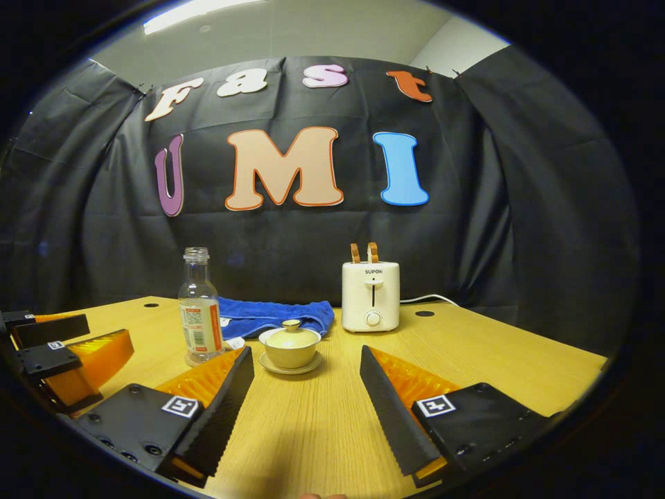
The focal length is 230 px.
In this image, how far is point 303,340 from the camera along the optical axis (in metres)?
0.28

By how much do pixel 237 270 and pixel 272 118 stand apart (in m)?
0.63

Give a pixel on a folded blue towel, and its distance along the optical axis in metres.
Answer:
(276, 315), 0.472 metres

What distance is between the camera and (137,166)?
0.61 m

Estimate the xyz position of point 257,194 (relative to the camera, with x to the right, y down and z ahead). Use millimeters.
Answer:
(-230, -196, 633)

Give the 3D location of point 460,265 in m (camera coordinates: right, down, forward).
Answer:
(0.459, 0.058, 0.684)

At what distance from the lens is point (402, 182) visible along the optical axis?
0.66 meters

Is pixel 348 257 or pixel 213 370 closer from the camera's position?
pixel 213 370

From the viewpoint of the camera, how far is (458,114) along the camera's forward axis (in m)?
0.66

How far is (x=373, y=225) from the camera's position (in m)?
0.68

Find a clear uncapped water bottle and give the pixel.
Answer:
(199, 308)

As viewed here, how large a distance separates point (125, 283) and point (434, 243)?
1.24 m

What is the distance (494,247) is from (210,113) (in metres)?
1.24

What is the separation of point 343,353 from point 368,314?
117 mm

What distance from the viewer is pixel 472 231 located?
26.39 inches

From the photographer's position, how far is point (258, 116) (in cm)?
63.1

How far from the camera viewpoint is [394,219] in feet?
2.20

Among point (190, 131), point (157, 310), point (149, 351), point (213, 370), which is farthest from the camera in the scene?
point (190, 131)

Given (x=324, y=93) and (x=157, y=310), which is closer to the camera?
(x=157, y=310)

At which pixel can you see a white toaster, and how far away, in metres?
(370, 294), 0.448 metres

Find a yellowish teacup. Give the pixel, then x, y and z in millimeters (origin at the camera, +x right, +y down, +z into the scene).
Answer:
(290, 346), at (-54, 148, 266)
